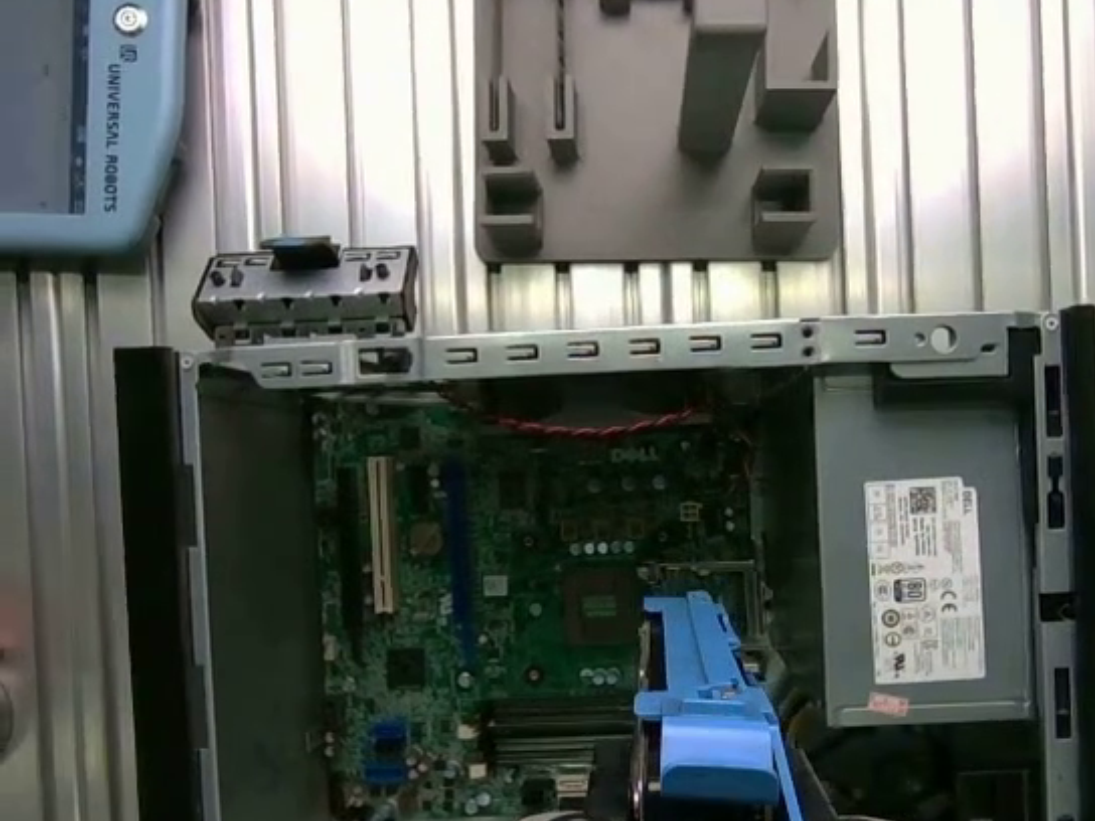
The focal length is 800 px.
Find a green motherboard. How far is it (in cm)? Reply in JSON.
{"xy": [494, 558], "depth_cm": 44.4}
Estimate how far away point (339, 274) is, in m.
0.330
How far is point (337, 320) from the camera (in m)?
0.333
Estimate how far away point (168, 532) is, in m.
0.289
